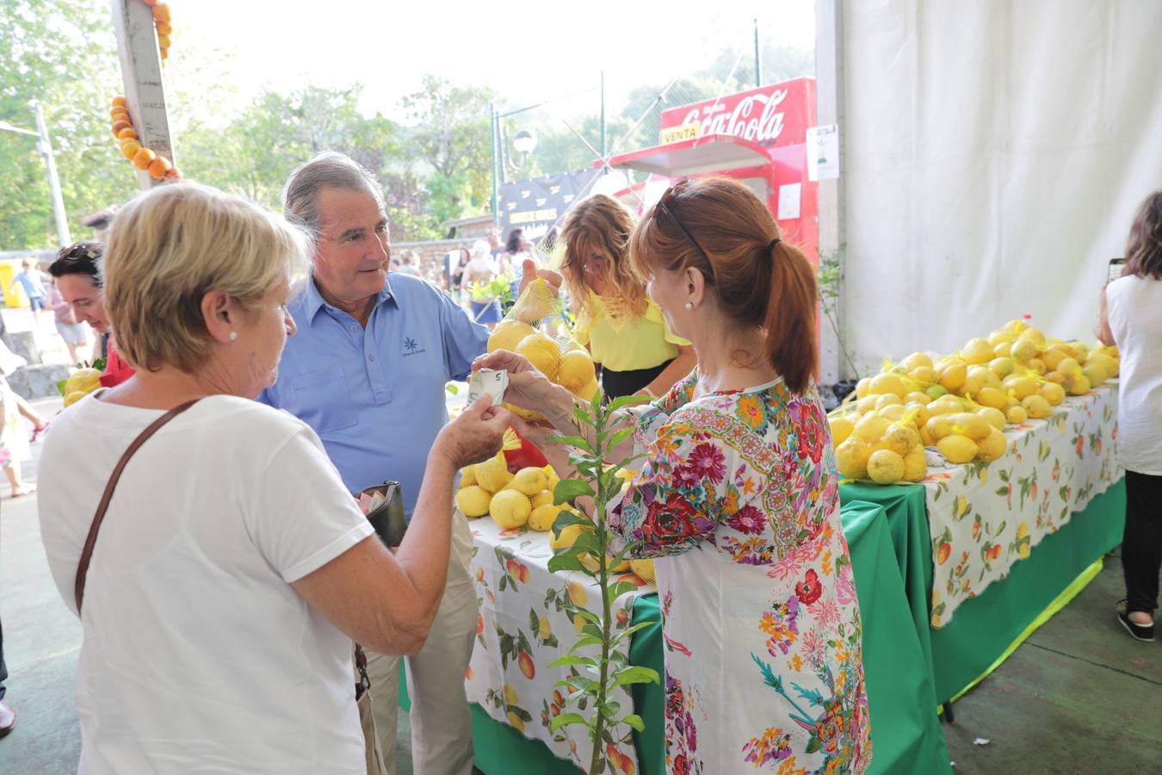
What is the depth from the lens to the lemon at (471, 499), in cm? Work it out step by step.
Edges: (456, 499), (491, 499)
Physical size parallel to the image plane ≈ 10.6 cm
Size in pixels = 491 - 456 = 35 px
Focal length ≈ 710 px
Distance = focal length × physical size / size in pixels = 710 × 10.6 / 35 = 215.0 cm
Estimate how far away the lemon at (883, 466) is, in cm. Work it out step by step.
Edges: (866, 467), (905, 467)
Physical size parallel to the image plane ≈ 11.6 cm
Size in pixels = 905 - 866 = 39 px
Distance = focal length × physical size / size in pixels = 710 × 11.6 / 39 = 211.2 cm
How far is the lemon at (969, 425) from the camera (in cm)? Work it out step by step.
Edges: (952, 416), (993, 429)
Physical size parallel to the image plane ≈ 14.5 cm
Size in pixels = √((993 - 952)² + (429 - 416)²) = 43 px
Distance = focal length × physical size / size in pixels = 710 × 14.5 / 43 = 239.4 cm
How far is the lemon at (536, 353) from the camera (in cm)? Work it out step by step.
Edges: (519, 342), (558, 374)
Physical size parallel to the image plane ≈ 10.7 cm
Size in pixels = √((558 - 519)² + (374 - 342)²) = 50 px
Distance = focal length × physical size / size in pixels = 710 × 10.7 / 50 = 151.9 cm
